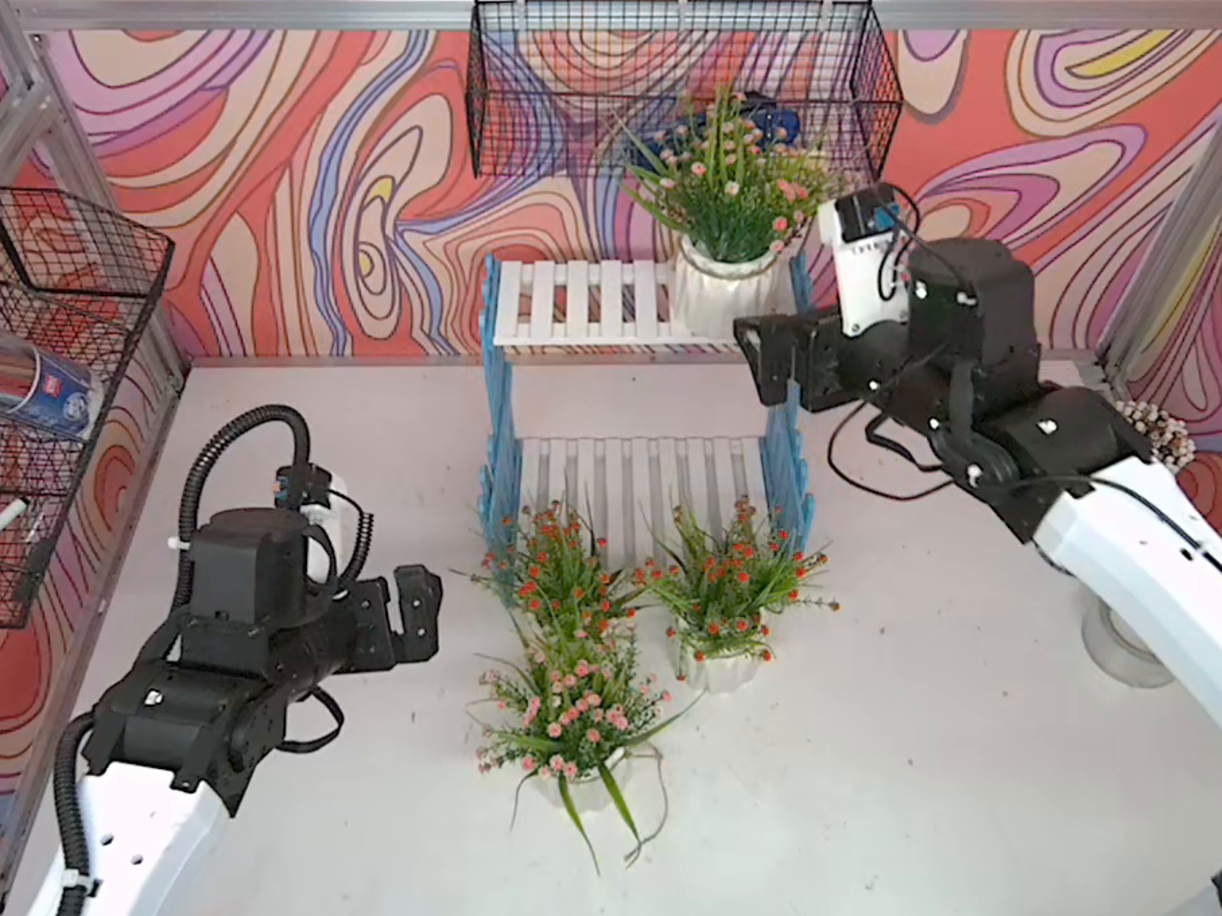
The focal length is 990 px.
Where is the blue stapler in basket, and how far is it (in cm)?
(772, 121), 87.2 cm
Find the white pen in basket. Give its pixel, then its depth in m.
(16, 509), 0.763 m
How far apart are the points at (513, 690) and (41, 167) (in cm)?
70.6
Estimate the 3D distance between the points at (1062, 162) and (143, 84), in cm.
95.5
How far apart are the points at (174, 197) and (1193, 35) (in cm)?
105.3
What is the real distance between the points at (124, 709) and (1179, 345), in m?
1.145
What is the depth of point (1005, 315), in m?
0.548
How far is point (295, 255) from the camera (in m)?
1.138
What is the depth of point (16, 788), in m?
0.938
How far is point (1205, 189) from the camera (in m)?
1.066
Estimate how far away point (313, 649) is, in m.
0.620
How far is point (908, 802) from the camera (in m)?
0.901
